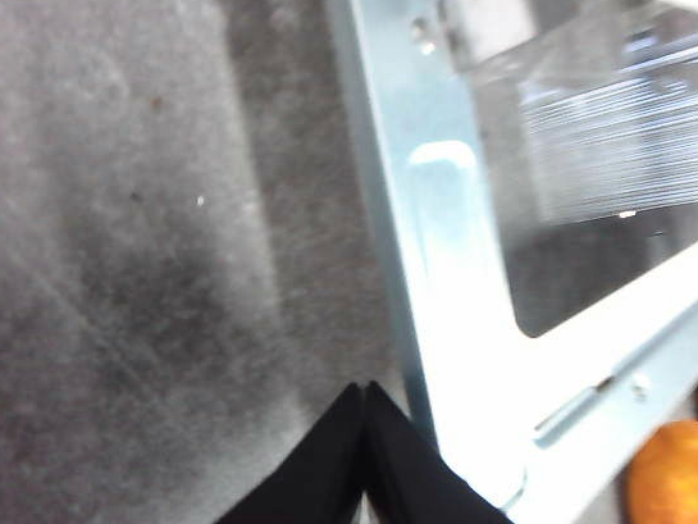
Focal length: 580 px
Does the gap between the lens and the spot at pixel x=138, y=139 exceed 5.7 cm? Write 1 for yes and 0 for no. 1
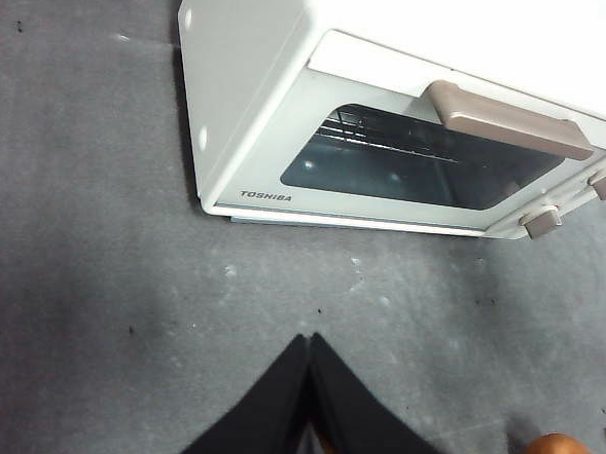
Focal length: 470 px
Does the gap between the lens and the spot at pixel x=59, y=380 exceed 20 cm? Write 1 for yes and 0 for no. 1
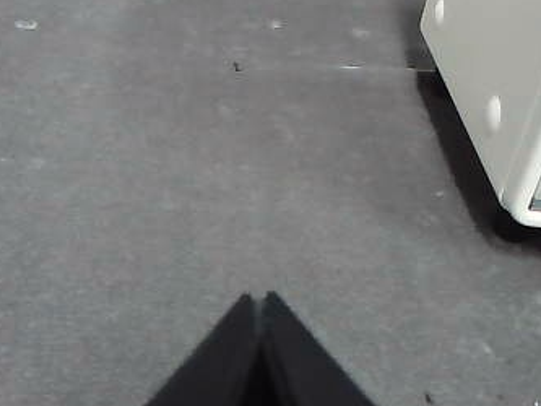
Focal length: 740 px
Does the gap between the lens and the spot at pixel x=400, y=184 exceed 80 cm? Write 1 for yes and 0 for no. 0
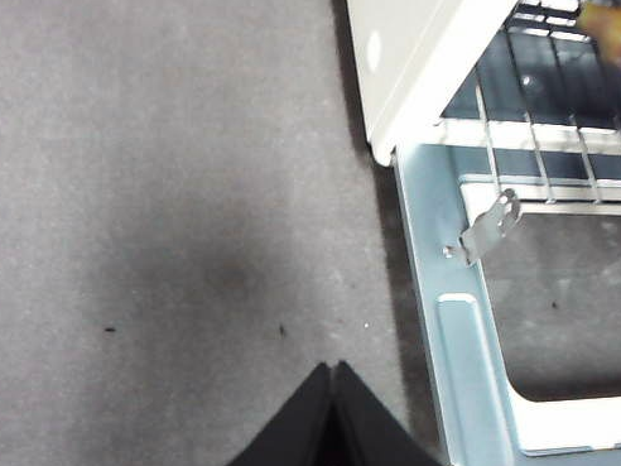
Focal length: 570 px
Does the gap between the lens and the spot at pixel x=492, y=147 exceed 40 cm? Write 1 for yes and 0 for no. 0
